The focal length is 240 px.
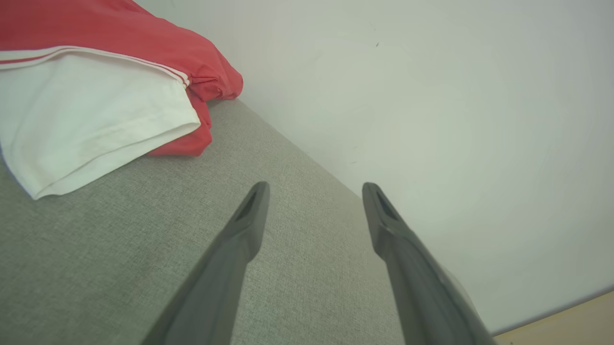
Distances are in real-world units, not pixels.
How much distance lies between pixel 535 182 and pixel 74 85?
1025 mm

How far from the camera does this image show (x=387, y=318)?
28.6 centimetres

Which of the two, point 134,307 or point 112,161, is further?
point 112,161

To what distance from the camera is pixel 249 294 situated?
19.2 centimetres

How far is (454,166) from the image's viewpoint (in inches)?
26.51

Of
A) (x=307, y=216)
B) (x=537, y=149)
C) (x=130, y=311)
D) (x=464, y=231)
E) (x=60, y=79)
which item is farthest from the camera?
(x=464, y=231)

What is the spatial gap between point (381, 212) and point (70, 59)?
0.26m

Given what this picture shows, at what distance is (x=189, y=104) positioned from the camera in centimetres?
21.4

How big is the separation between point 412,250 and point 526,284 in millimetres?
1325

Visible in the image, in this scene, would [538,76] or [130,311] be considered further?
[538,76]

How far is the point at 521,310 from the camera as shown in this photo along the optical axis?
1028mm

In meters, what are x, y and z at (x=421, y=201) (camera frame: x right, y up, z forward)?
(0.366, -0.115, 0.741)

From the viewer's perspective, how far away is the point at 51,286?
124mm

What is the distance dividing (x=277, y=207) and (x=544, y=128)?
2.511 ft

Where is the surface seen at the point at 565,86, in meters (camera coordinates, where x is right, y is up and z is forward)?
(0.645, 0.199, 0.549)

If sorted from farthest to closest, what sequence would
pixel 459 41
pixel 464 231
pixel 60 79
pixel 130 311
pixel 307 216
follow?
pixel 464 231 → pixel 459 41 → pixel 307 216 → pixel 60 79 → pixel 130 311

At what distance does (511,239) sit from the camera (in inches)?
31.86

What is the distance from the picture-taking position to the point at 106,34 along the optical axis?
20.7 centimetres

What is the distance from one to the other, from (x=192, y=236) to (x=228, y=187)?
6.8cm

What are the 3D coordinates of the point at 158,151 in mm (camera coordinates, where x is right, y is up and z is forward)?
(-132, 13, 208)

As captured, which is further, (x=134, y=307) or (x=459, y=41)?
(x=459, y=41)

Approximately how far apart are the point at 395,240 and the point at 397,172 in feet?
2.16

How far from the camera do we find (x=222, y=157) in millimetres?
276
